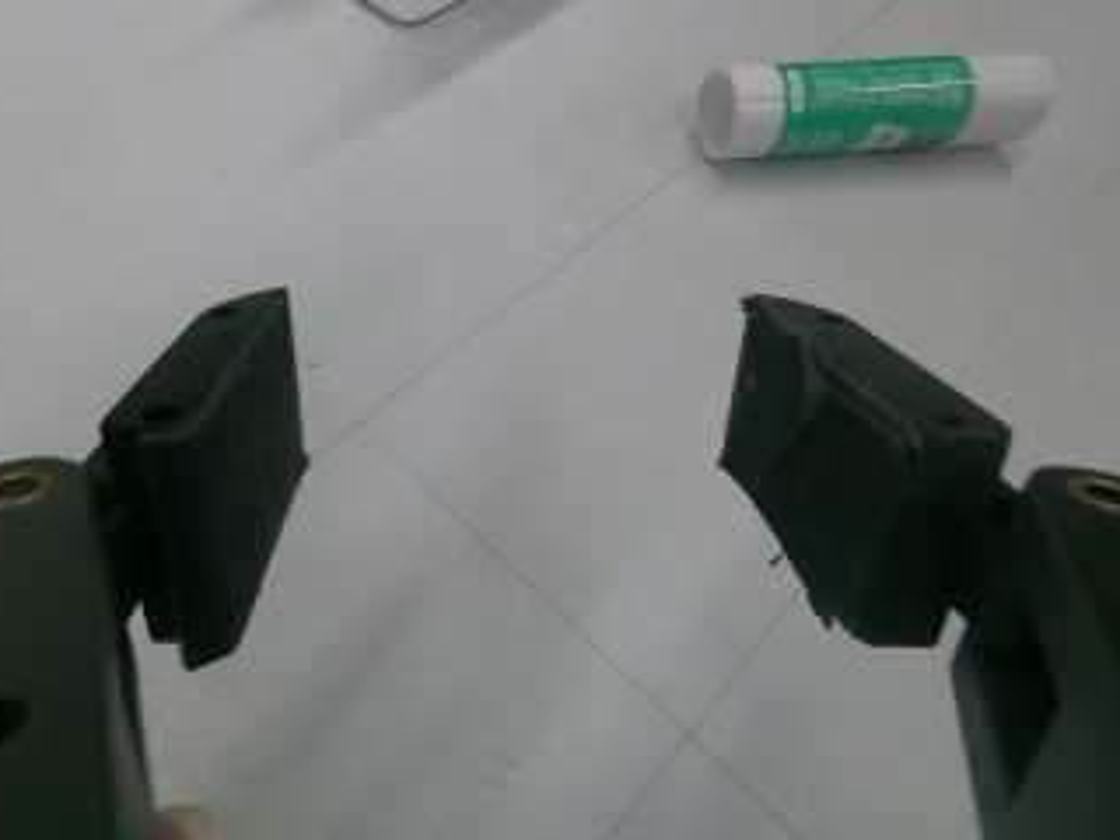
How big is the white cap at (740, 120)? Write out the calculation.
True size ≈ 2.3 cm
Edges: (740, 64), (740, 155)
Apparent size = 155 − 64 = 91 px
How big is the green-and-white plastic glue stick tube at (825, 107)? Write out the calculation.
True size ≈ 9.8 cm
Edges: (697, 113), (1050, 98)
Apparent size = √((1050 − 697)² + (113 − 98)²) = 353 px
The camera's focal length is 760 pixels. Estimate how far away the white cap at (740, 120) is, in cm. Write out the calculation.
Depth = focal length × true size / apparent size = 760 × 2.3 / 91 = 19.2 cm
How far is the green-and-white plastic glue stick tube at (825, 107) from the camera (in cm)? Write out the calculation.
Depth = focal length × true size / apparent size = 760 × 9.8 / 353 = 21.1 cm
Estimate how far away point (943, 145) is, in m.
0.220
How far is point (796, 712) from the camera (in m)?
0.144
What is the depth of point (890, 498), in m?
0.079
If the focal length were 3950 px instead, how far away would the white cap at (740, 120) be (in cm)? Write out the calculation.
Depth = focal length × true size / apparent size = 3950 × 2.3 / 91 = 99.8 cm
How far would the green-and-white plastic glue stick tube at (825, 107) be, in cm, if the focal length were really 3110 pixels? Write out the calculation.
Depth = focal length × true size / apparent size = 3110 × 9.8 / 353 = 86.3 cm
